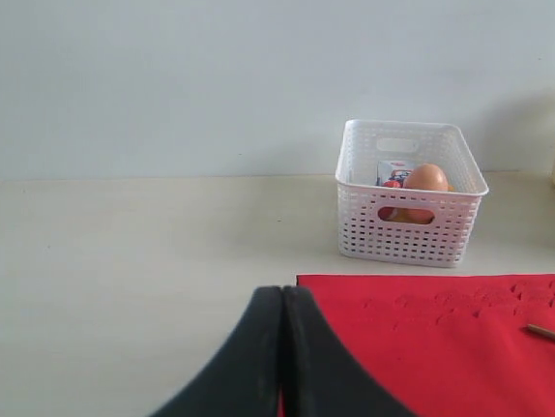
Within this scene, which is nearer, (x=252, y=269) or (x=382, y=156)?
(x=252, y=269)

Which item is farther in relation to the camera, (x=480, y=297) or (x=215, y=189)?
(x=215, y=189)

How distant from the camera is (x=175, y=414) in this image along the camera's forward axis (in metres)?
0.07

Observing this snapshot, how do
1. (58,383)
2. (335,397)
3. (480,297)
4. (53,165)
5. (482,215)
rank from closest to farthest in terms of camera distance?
(335,397) → (58,383) → (480,297) → (482,215) → (53,165)

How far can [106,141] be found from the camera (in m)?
0.68

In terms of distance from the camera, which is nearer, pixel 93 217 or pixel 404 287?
pixel 404 287

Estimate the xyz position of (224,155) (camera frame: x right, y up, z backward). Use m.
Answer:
(-0.076, 0.077, -0.686)

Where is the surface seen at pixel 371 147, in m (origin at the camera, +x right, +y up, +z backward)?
(0.130, 0.084, -0.655)

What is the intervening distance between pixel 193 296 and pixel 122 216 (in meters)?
0.20

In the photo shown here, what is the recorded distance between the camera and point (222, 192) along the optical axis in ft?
2.15

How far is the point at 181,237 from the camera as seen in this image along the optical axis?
0.55m

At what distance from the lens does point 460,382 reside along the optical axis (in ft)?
1.16

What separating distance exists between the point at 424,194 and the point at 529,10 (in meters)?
0.32

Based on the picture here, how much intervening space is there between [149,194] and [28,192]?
169 mm

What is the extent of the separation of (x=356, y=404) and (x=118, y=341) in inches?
14.69

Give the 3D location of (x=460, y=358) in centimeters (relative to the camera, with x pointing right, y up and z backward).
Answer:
(14.2, -11.6, -37.5)

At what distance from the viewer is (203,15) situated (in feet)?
1.96

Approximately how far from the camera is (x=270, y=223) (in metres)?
0.58

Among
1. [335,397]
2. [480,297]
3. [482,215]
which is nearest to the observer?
[335,397]

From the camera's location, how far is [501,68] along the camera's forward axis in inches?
24.83

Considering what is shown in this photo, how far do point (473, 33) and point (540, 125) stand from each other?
170 millimetres

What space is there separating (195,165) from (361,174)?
0.781 feet

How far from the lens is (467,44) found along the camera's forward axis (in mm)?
618
